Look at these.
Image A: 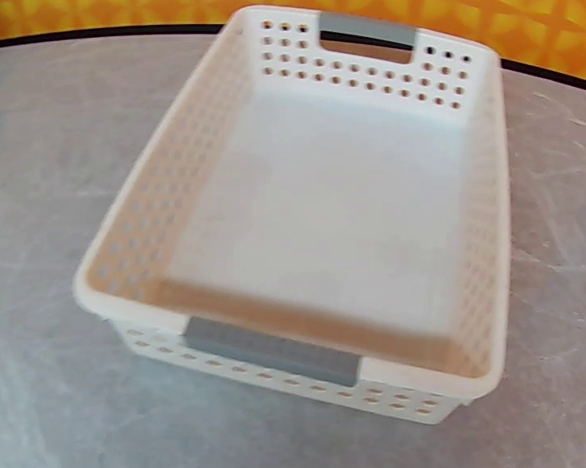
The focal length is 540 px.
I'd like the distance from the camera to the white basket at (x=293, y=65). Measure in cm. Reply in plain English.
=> In this image, the depth of the white basket at (x=293, y=65) is roughly 44.5cm.
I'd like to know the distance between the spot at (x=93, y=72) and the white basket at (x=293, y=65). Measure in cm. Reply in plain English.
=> The direct distance between the spot at (x=93, y=72) and the white basket at (x=293, y=65) works out to 21.1cm.
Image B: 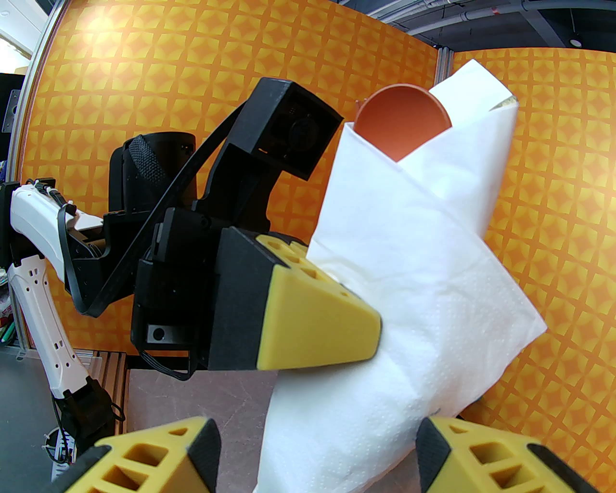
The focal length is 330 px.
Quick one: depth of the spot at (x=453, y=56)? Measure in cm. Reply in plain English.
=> The spot at (x=453, y=56) lies at roughly 70.9cm from the camera.
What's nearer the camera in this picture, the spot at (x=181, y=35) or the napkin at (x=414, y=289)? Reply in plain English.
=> Of the spot at (x=181, y=35) and the napkin at (x=414, y=289), the one in front from the camera's view is the napkin at (x=414, y=289).
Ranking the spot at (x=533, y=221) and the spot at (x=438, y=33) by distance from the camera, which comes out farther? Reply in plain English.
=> Comparing how far the spot at (x=533, y=221) and the spot at (x=438, y=33) are from the camera, the farther is the spot at (x=438, y=33).
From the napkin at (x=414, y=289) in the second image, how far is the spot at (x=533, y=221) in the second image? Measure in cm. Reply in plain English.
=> The actual distance between the napkin at (x=414, y=289) in the second image and the spot at (x=533, y=221) in the second image is close to 64.4cm.
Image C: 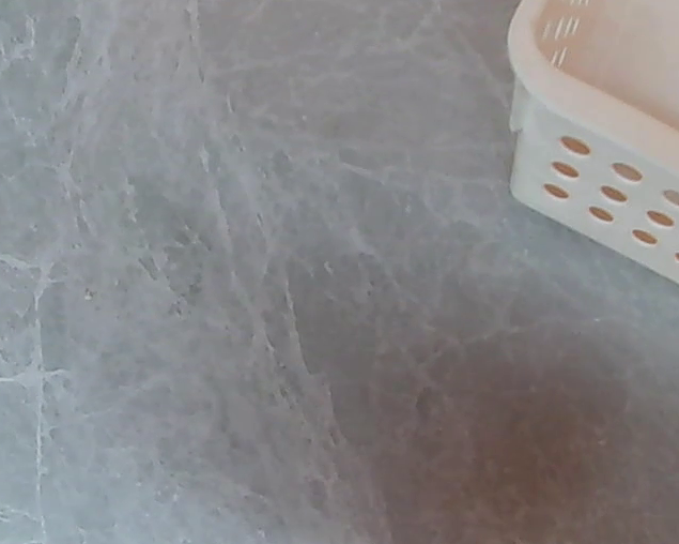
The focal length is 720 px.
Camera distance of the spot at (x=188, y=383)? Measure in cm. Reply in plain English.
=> Along the camera's viewing axis, the spot at (x=188, y=383) is 21.7cm out.
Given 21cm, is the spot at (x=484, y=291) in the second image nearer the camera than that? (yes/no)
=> yes
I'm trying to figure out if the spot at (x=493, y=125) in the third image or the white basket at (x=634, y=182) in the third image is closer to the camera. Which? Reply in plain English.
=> Of the spot at (x=493, y=125) in the third image and the white basket at (x=634, y=182) in the third image, the lower depth value goes to the white basket at (x=634, y=182) in the third image.
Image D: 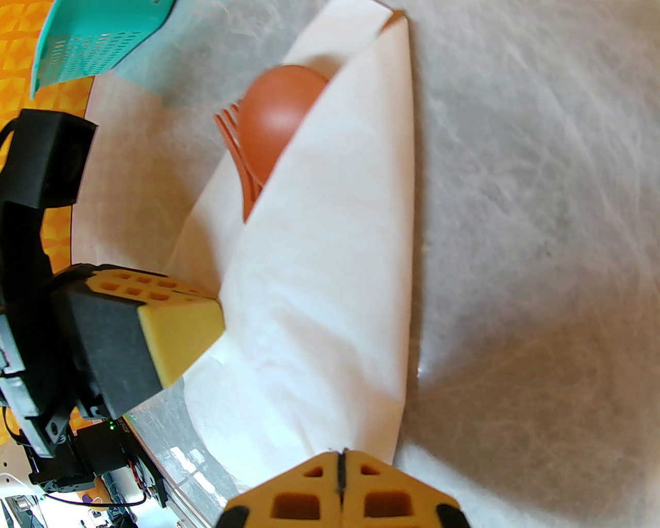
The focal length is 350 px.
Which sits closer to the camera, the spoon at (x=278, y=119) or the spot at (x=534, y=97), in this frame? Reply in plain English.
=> Between the spot at (x=534, y=97) and the spoon at (x=278, y=119), the nearer to the camera turns out to be the spot at (x=534, y=97).
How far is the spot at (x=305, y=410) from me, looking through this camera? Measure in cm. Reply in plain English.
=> The depth of the spot at (x=305, y=410) is 11.4cm.
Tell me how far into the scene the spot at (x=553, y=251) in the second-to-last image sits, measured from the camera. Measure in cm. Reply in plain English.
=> Seen from the camera, the spot at (x=553, y=251) in the second-to-last image lies at a depth of 22.0cm.
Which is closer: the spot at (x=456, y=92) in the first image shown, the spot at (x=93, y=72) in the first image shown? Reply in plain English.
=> Comparing how far the spot at (x=456, y=92) in the first image shown and the spot at (x=93, y=72) in the first image shown are from the camera, the nearer is the spot at (x=456, y=92) in the first image shown.
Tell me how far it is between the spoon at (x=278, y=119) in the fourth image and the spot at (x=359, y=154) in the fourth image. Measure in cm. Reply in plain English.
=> The straight-line distance between the spoon at (x=278, y=119) in the fourth image and the spot at (x=359, y=154) in the fourth image is 2.8cm.
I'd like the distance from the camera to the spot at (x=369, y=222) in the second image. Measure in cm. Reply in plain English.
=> The camera depth at the spot at (x=369, y=222) in the second image is 10.3cm.
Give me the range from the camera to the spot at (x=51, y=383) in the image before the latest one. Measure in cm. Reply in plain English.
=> In camera coordinates, the spot at (x=51, y=383) in the image before the latest one has a depth of 22.1cm.
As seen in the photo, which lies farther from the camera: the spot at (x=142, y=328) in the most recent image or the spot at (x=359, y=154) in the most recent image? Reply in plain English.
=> Looking at the spot at (x=142, y=328) in the most recent image and the spot at (x=359, y=154) in the most recent image, the one further back is the spot at (x=142, y=328) in the most recent image.
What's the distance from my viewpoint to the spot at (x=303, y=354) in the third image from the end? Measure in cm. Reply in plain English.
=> The distance between the camera and the spot at (x=303, y=354) in the third image from the end comes out to 9.2cm.
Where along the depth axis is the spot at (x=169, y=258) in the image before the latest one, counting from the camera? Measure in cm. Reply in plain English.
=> The camera depth at the spot at (x=169, y=258) in the image before the latest one is 23.1cm.
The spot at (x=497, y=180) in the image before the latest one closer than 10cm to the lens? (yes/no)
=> no
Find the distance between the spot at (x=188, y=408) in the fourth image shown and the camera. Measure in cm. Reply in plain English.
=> The camera is separated from the spot at (x=188, y=408) in the fourth image shown by 18.7cm.
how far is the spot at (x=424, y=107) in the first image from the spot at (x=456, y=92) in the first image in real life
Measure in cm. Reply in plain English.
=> The spot at (x=456, y=92) in the first image and the spot at (x=424, y=107) in the first image sit about 3.2cm from each other.
